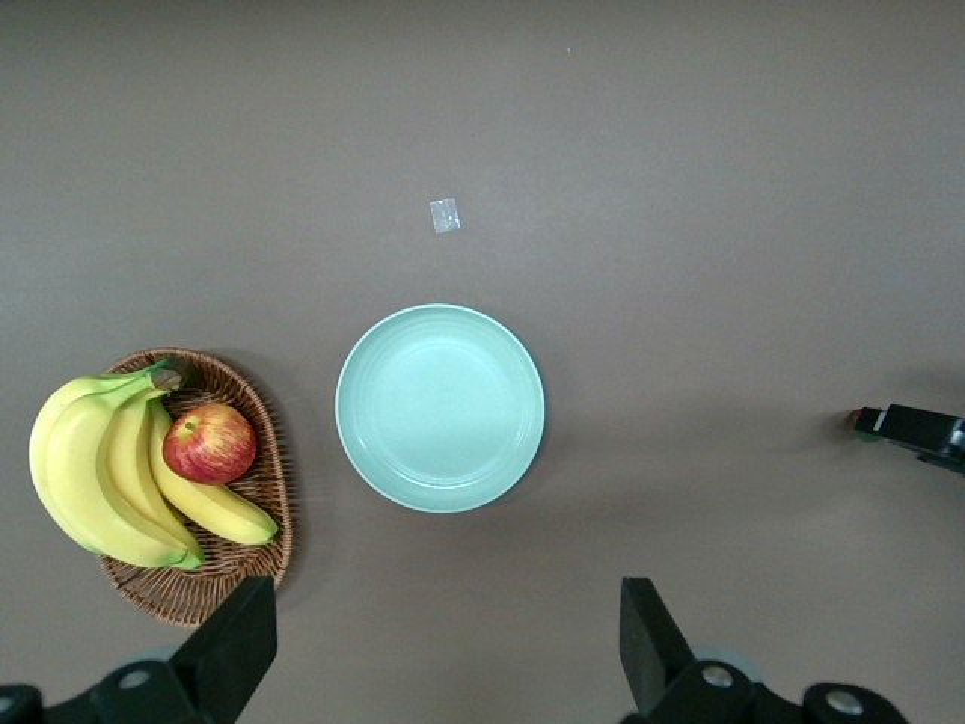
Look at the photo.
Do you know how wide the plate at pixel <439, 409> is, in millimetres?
I'd say 200 mm.
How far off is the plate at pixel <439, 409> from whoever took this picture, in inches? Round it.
Estimated at 22 in.
